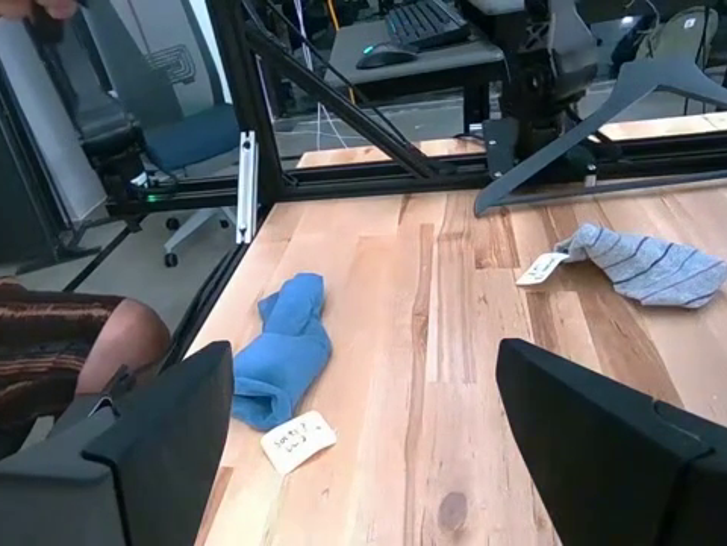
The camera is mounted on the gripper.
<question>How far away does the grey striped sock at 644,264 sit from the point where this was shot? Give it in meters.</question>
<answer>0.42 meters</answer>
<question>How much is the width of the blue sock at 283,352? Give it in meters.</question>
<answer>0.07 meters</answer>
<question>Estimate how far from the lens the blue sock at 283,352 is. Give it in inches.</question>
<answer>16 inches</answer>
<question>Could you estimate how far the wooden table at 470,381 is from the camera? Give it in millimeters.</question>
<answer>378 millimeters</answer>
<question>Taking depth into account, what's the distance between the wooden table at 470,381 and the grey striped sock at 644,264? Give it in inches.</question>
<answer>8 inches</answer>
